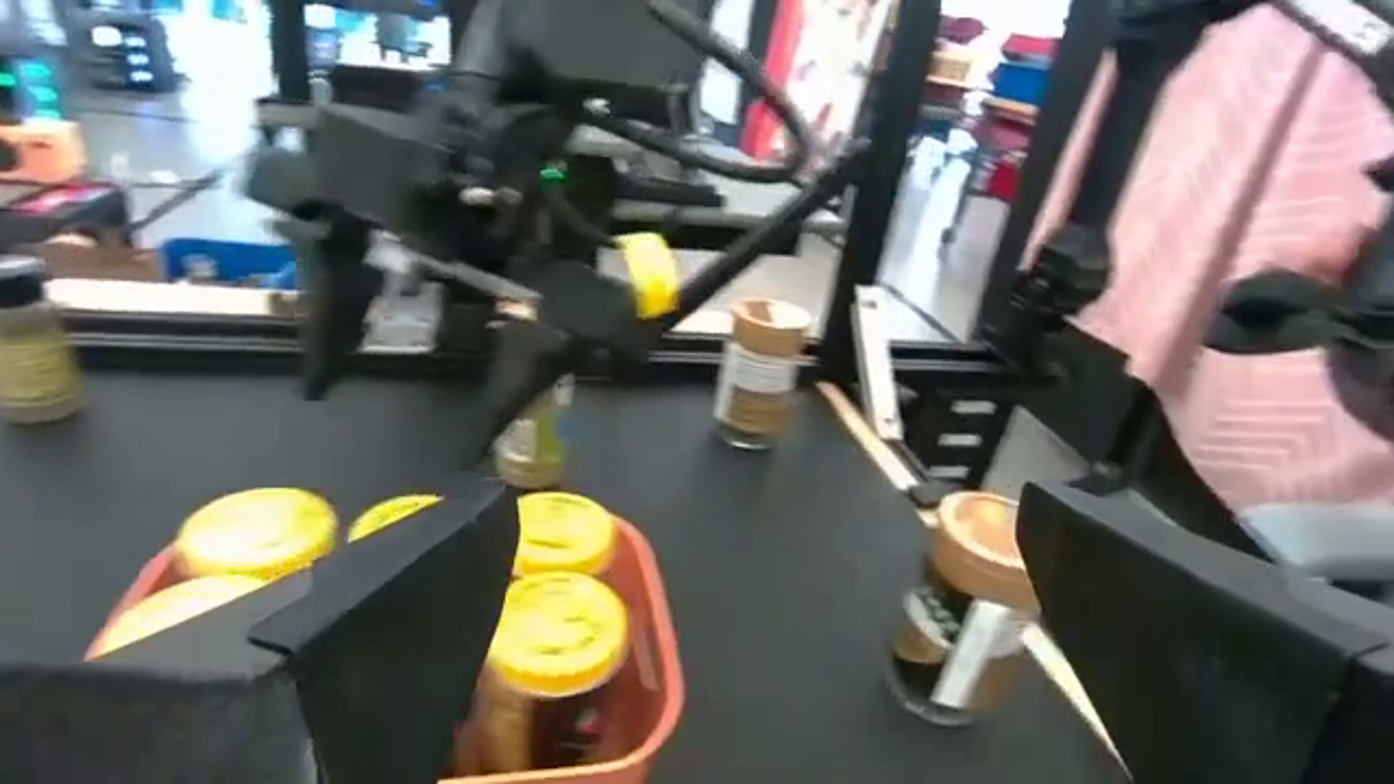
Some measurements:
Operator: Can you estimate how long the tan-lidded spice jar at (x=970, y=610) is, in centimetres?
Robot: 12.4 cm
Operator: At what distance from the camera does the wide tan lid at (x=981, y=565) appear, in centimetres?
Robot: 32.4 cm
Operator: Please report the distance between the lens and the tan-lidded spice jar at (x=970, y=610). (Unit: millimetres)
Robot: 335 mm
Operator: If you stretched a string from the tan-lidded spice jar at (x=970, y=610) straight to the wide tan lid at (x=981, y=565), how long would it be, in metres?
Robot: 0.027 m
